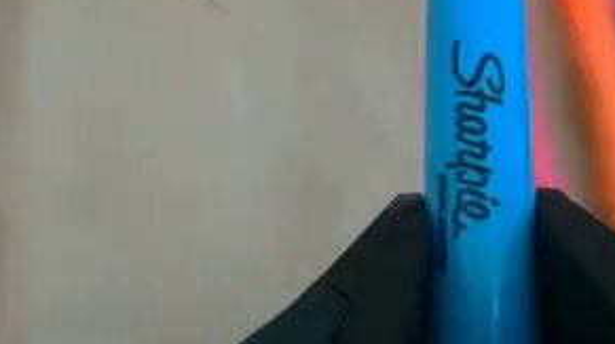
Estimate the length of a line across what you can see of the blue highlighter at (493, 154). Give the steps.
Real size: about 1.6 cm
Endpoints: (426, 157), (534, 153)
Size in the image = sqrt((534 - 426)^2 + (157 - 153)^2) = 108 px
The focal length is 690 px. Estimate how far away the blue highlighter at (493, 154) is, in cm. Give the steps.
Distance = focal length * real size / size in the image = 690 * 1.6 / 108 = 10.2 cm
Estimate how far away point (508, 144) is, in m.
0.098
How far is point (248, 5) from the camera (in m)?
0.216
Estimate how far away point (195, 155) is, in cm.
19.7
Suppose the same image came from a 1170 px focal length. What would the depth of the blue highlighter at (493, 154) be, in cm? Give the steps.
Distance = focal length * real size / size in the image = 1170 * 1.6 / 108 = 17.3 cm
